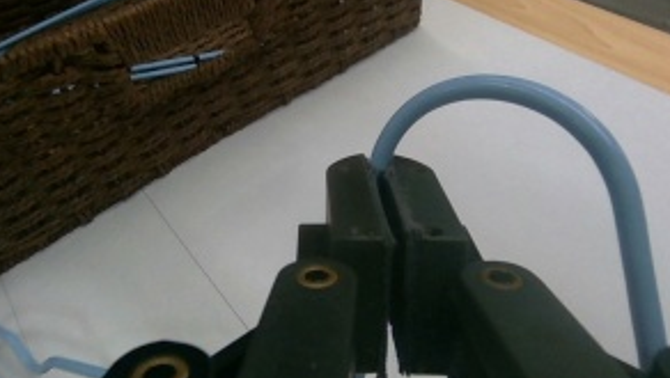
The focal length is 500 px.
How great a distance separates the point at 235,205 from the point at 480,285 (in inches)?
9.58

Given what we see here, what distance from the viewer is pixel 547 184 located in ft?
0.947

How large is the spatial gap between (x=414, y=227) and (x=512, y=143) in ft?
0.835

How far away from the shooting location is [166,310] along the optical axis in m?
0.260

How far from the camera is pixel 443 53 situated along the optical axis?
375 mm

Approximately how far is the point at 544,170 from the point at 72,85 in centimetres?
26.3

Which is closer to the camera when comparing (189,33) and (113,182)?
(189,33)

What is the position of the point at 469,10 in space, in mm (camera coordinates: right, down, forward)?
(111, -148, 409)

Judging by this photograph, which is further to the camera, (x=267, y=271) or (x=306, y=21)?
(x=306, y=21)

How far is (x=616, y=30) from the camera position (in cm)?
40.8

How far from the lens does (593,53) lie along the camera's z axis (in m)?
0.390

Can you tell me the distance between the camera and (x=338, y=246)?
7.7 cm

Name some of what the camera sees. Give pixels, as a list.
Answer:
- blue wire hanger (606, 154)

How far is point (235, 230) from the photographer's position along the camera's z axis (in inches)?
11.36

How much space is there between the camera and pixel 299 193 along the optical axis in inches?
11.89

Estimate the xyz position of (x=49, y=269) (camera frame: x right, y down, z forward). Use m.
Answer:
(-0.163, 0.046, 0.282)

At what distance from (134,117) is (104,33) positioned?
0.200 ft
